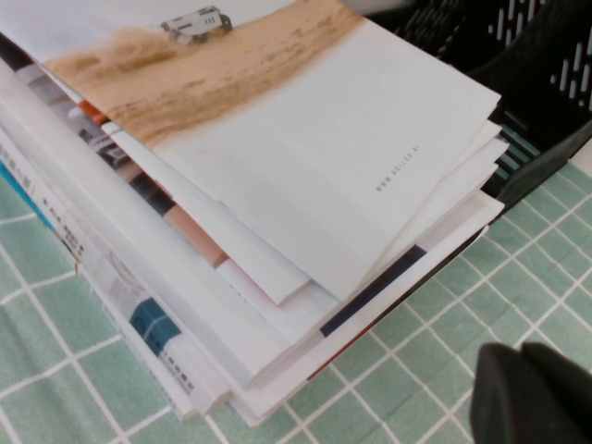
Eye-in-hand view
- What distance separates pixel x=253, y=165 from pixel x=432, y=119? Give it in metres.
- Straight line: 0.119m.
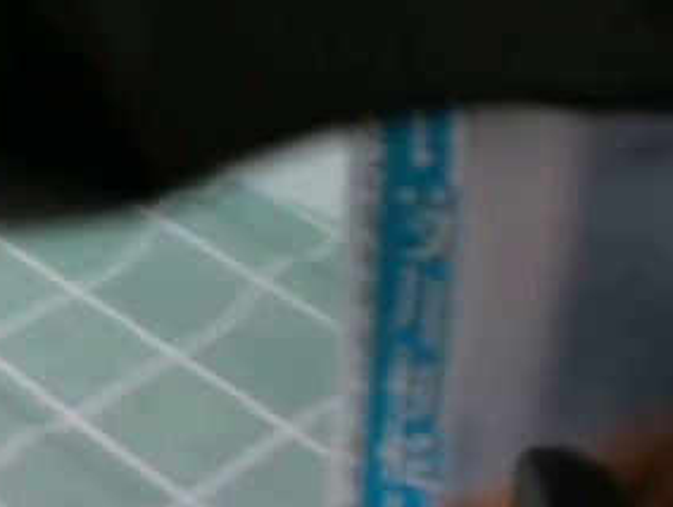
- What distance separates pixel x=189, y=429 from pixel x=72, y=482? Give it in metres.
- Straight line: 0.037m.
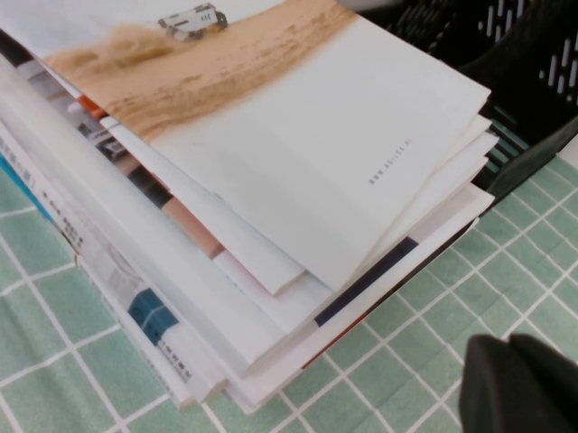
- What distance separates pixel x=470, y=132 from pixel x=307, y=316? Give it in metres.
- Straight line: 0.171m.
